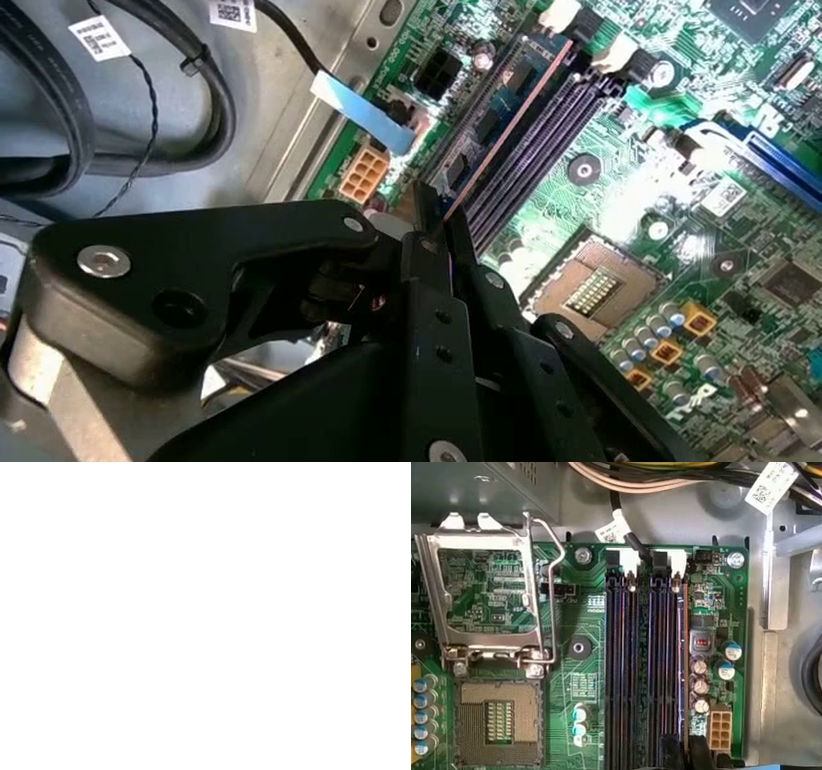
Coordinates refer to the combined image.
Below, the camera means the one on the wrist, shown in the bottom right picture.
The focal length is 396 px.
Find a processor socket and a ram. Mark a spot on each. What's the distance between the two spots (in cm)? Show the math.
Processor socket: pixel (498, 722), depth ~ 18.9 cm
Ram: pixel (684, 682), depth ~ 18.1 cm
Offset in the image plane ~ 9.1 cm
Depth offset = 18.9 - 18.1 = 0.8 cm
Straight-line distance = sqrt(offset in the image plane**2 + depth offset**2) = sqrt(9.1**2 + 0.8**2) = 9.1 cm
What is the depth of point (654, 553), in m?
0.170
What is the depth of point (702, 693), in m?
0.181
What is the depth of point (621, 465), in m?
0.178
